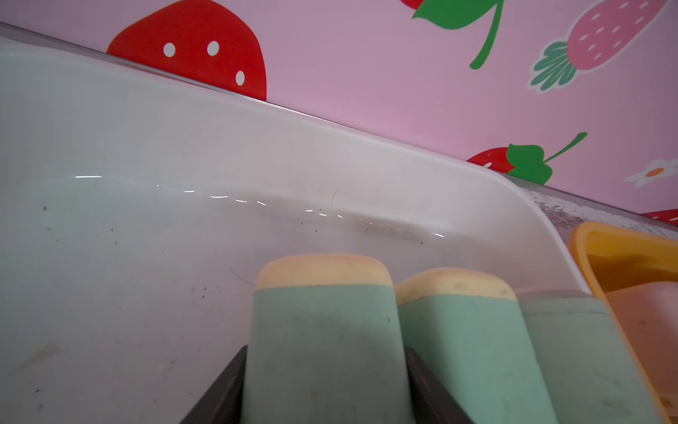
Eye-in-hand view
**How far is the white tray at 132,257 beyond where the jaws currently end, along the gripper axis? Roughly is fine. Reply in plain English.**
Depth-wise, along the approach, the white tray at 132,257 lies in front of the fingers by 0.06 m.

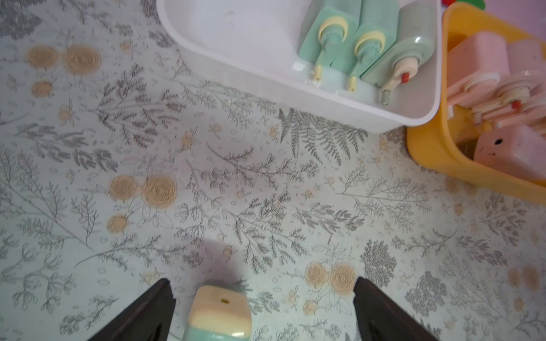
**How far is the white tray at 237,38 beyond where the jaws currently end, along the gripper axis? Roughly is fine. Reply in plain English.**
Depth-wise, along the approach, the white tray at 237,38 lies in front of the fingers by 0.28 m.

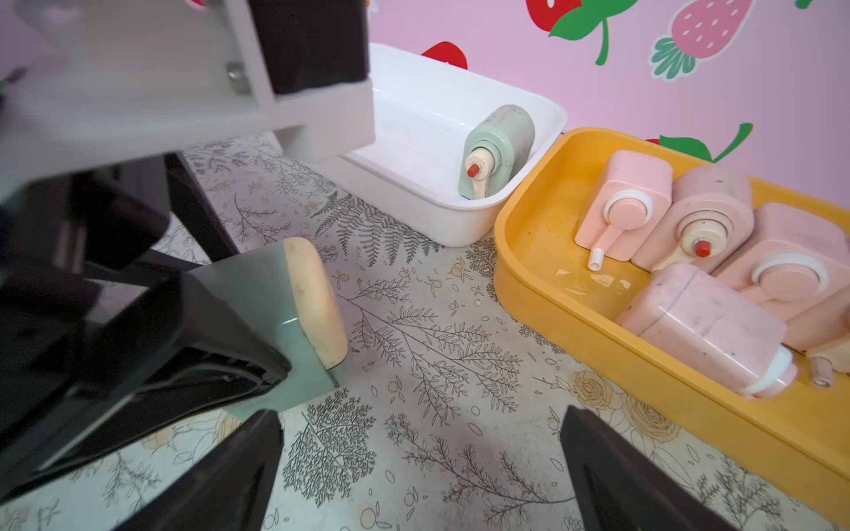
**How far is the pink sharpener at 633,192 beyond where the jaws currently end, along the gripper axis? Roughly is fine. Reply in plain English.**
Depth-wise, along the approach, the pink sharpener at 633,192 lies in front of the fingers by 0.19 m.

